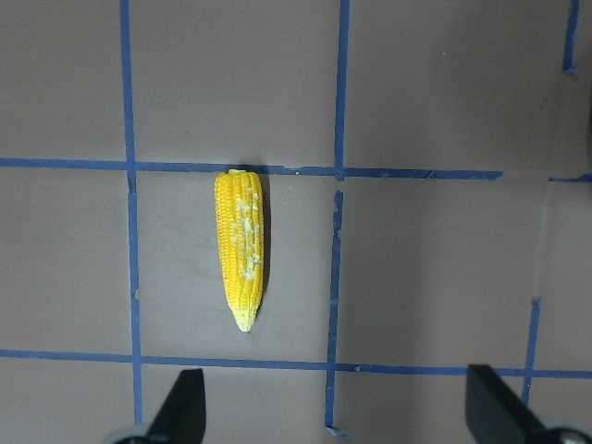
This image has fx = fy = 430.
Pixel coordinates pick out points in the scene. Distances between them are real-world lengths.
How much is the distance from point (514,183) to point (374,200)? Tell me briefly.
The 3D distance between point (514,183) and point (374,200) comes to 6.3 inches.

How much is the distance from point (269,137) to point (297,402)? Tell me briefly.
The 3D distance between point (269,137) and point (297,402) comes to 12.9 inches.

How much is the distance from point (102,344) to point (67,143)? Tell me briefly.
The 3D distance between point (102,344) and point (67,143) comes to 9.7 inches.

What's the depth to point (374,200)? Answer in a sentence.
Seen from the camera, point (374,200) lies at a depth of 19.5 inches.

